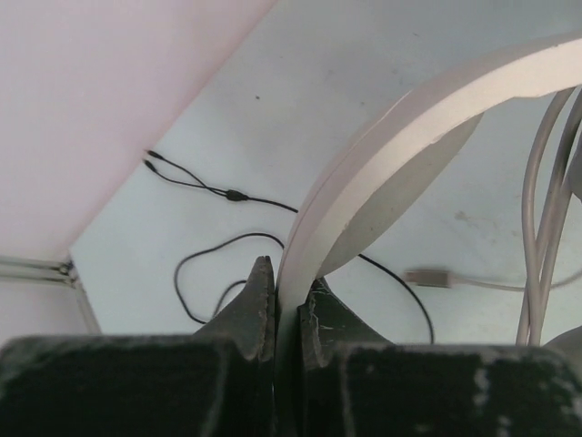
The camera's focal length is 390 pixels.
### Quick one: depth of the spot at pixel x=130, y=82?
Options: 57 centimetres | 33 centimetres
57 centimetres

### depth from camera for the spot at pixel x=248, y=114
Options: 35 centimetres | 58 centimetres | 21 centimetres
58 centimetres

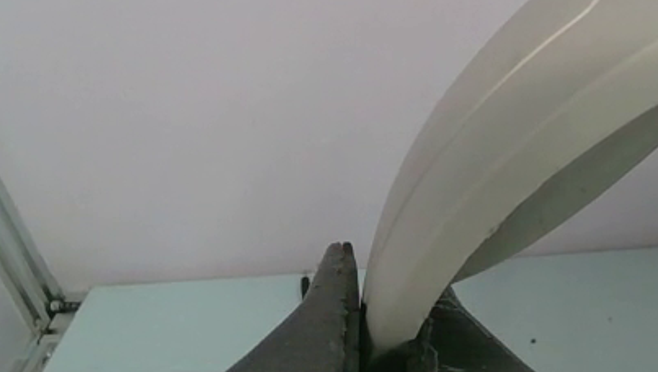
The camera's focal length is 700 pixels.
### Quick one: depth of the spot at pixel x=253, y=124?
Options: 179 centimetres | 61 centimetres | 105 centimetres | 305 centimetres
61 centimetres

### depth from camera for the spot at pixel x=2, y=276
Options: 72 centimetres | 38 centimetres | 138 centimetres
72 centimetres

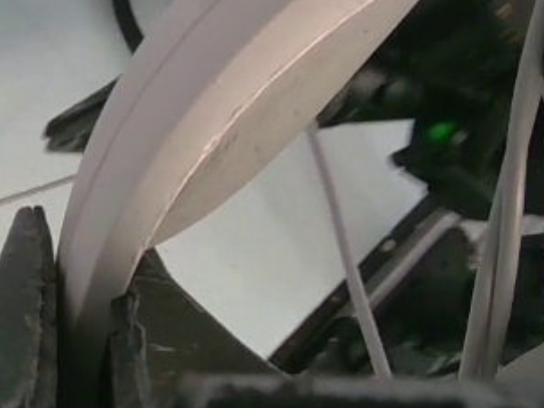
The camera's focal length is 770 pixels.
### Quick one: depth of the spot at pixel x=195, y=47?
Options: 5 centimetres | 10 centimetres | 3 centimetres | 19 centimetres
10 centimetres

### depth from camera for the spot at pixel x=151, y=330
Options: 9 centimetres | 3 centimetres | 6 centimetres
9 centimetres

